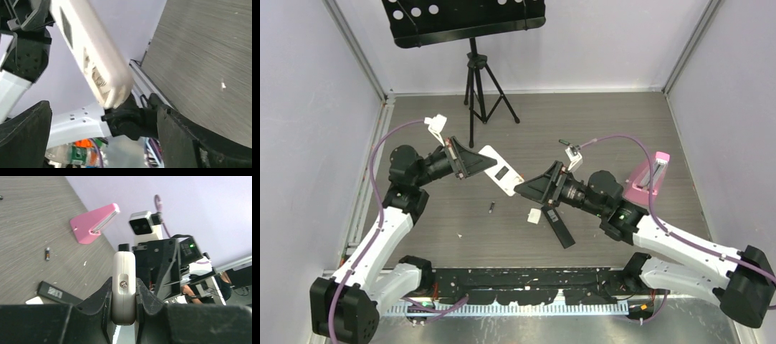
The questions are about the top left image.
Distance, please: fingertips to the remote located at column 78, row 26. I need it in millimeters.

52

